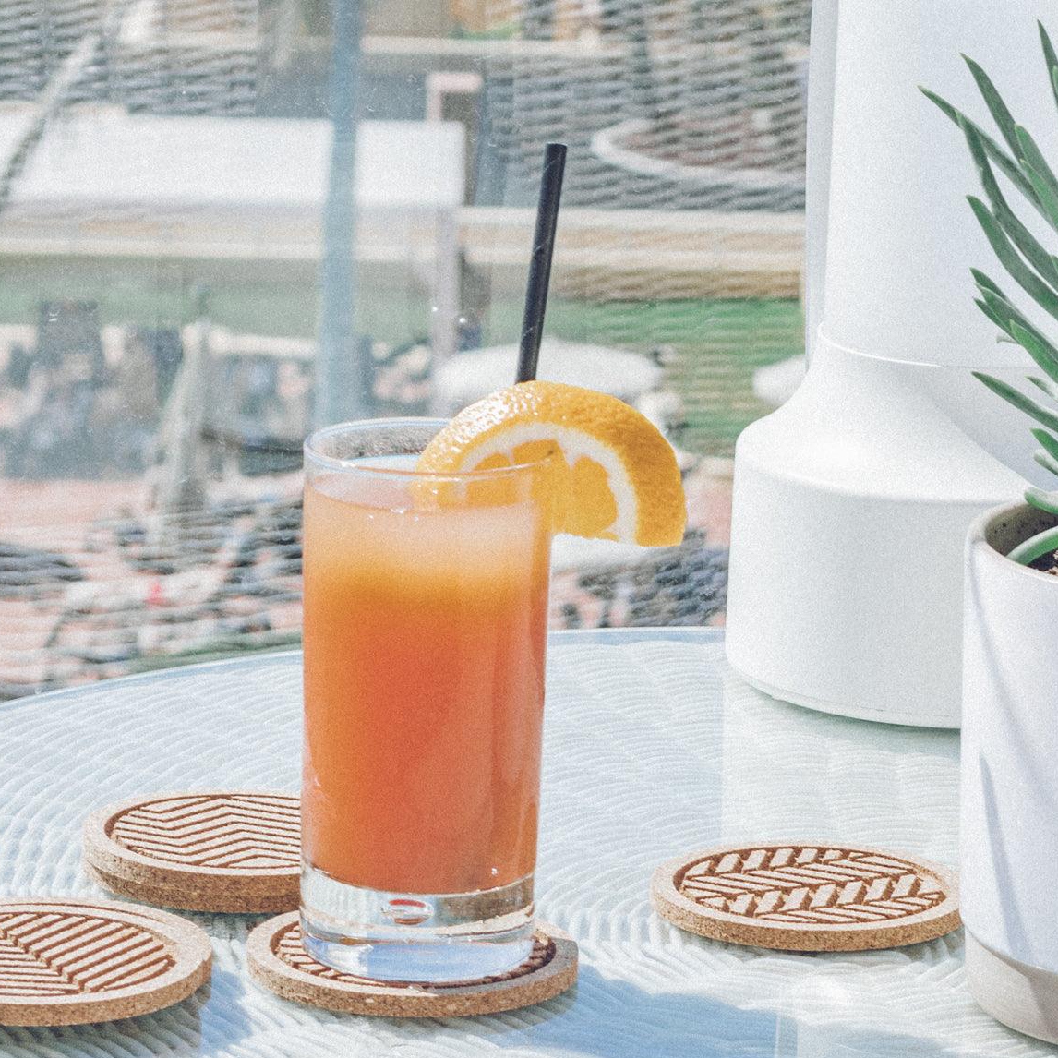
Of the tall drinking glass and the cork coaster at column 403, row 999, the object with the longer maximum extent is the tall drinking glass.
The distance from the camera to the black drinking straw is 39 in.
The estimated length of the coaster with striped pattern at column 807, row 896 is 4 in.
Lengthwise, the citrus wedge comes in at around 3 in.
